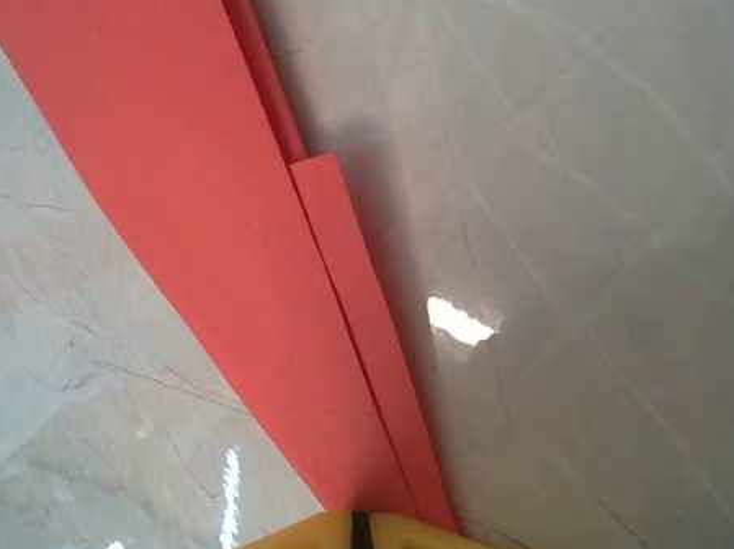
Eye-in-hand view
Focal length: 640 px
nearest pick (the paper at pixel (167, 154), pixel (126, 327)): the paper at pixel (167, 154)
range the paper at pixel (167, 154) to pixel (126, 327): 1.7 inches
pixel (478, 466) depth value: 3.0 inches
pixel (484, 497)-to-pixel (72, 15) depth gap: 0.8 inches
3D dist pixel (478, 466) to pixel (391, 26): 2.0 inches
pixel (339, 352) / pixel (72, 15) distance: 2.6 inches
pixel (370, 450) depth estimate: 3.3 inches
